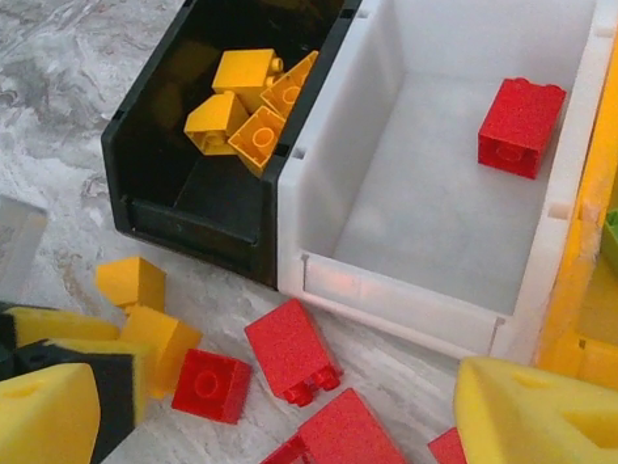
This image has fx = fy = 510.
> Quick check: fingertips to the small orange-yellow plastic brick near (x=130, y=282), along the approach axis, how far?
Approximately 0.182 m
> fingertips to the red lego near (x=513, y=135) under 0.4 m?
Yes
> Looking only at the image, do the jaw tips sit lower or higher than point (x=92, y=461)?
Higher
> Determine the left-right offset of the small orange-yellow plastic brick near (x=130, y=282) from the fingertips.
Left by 0.083 m
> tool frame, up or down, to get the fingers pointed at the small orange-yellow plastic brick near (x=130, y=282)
Down
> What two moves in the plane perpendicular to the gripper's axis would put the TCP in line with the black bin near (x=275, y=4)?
Right by 0.004 m / up by 0.041 m
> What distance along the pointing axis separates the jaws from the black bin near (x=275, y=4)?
Approximately 0.283 m
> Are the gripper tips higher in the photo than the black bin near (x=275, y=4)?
No
